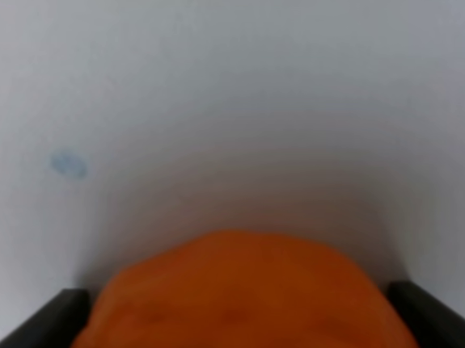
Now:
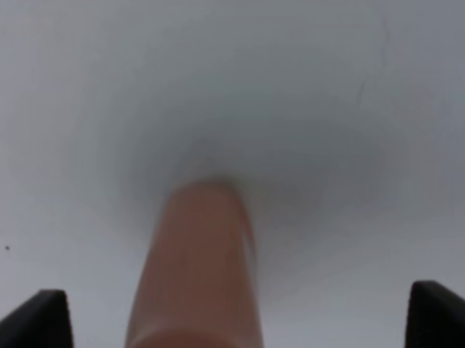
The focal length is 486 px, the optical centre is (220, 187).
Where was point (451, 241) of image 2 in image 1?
out of view
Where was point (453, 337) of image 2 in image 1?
on the gripper
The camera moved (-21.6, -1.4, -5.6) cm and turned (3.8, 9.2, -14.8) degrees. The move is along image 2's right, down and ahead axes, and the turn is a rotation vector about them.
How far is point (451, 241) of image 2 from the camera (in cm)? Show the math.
Same point in image 1: out of view, so can't triangulate
Depth by eye ≈ 16.6 cm
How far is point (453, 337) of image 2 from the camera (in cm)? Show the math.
Same point in image 1: it moves with the camera, so can't triangulate
Depth by eye ≈ 10.5 cm
